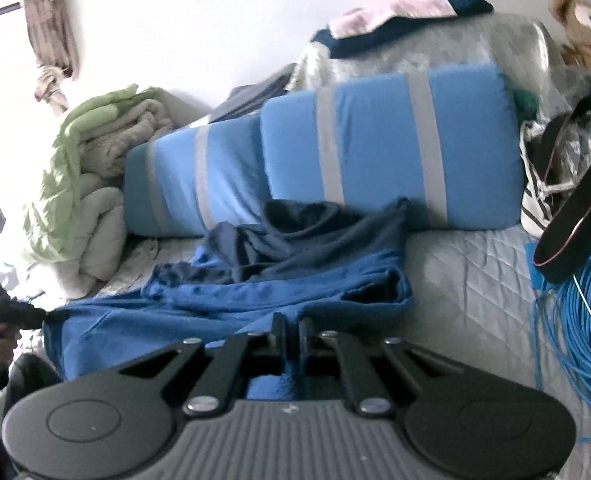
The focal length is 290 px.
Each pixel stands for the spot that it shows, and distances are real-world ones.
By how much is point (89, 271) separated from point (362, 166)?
884 millimetres

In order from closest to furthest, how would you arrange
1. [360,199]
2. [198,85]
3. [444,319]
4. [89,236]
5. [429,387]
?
[429,387]
[444,319]
[360,199]
[89,236]
[198,85]

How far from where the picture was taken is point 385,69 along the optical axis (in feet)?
1.881

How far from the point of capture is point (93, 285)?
0.808 m

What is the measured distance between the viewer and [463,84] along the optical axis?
427 mm

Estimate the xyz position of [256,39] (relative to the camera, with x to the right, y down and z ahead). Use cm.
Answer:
(-12.1, -66.0, 79.4)

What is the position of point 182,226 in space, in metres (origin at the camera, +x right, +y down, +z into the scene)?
(-0.345, -0.043, 0.848)

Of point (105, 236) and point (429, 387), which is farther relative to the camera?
point (105, 236)

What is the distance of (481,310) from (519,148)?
0.314 meters

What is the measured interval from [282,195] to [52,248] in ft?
2.223

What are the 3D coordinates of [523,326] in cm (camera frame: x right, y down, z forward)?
(32.1, 11.8, 30.3)

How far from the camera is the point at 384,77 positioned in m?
0.515

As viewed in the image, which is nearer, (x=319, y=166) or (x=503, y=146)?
(x=503, y=146)

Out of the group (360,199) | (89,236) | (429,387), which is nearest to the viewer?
(429,387)

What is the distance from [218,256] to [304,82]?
19.16 inches

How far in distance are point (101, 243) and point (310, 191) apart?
71.0 cm

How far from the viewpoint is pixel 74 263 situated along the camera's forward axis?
738 millimetres

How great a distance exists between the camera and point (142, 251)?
0.884m

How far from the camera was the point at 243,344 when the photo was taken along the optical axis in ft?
0.285

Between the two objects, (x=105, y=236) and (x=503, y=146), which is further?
(x=105, y=236)

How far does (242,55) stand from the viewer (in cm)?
84.9

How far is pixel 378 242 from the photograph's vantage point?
49.4cm

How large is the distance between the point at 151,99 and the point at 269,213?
87.7 centimetres
